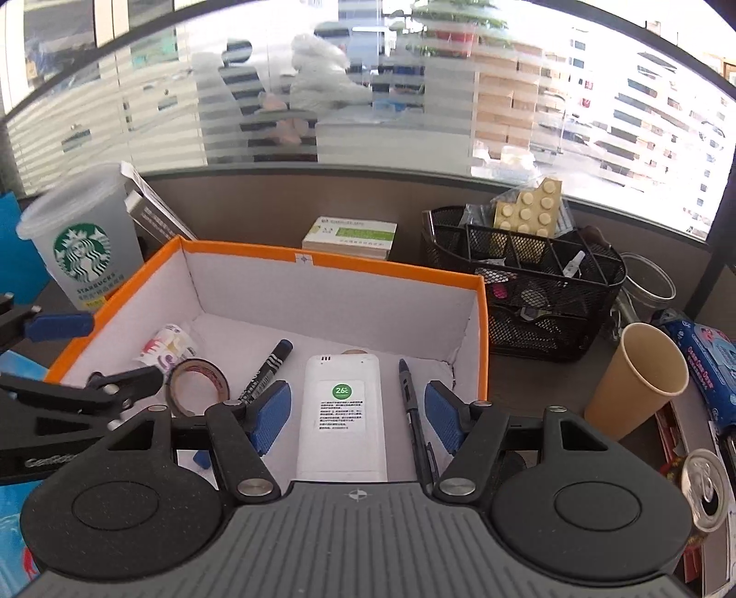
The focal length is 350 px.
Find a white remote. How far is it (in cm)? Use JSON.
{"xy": [342, 409], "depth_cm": 21.5}
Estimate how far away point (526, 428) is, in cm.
7.9
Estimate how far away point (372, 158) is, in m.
0.34
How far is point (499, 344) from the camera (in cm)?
31.9
